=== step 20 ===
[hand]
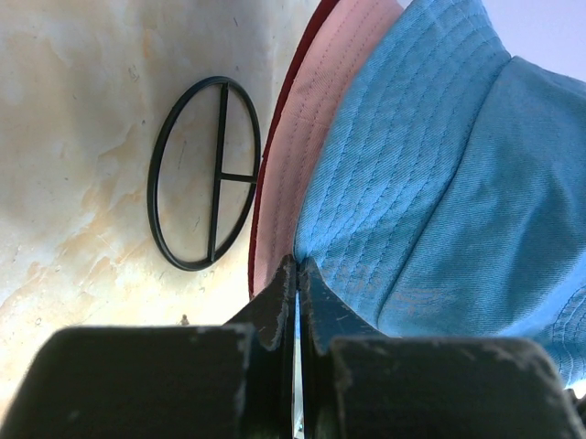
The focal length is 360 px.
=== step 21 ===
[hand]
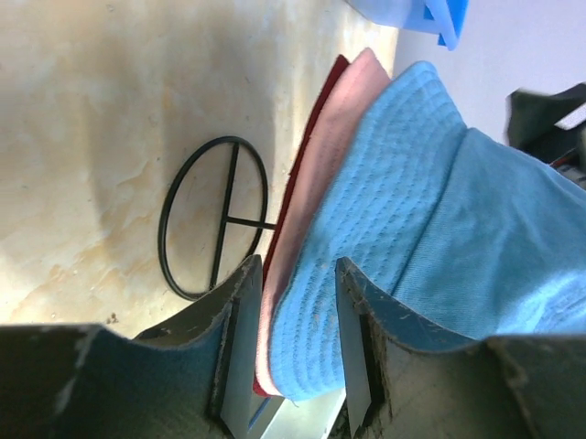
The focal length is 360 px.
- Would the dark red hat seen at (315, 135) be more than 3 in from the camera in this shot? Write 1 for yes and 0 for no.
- 1
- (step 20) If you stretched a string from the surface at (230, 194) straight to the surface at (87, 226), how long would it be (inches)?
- The distance is about 5 in.
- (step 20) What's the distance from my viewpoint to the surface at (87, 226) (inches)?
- About 7 in from the camera.
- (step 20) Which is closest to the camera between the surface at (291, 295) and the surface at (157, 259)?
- I'd say the surface at (291, 295).
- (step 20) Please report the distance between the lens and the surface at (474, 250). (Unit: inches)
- Roughly 7 in from the viewpoint.
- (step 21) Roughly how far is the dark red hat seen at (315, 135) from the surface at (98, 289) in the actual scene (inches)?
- Looks like 6 in.
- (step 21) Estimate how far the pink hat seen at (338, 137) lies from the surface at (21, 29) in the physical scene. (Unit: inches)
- Just about 6 in.
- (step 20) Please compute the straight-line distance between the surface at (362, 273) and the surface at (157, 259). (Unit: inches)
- I get 5 in.
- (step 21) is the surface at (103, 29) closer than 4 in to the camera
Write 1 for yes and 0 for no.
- 0
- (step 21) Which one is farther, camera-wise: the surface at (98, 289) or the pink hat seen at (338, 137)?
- Farther: the surface at (98, 289)
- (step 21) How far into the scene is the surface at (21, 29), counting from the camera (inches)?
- 6 in from the camera.
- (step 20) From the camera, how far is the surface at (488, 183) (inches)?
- Its depth is about 7 in.
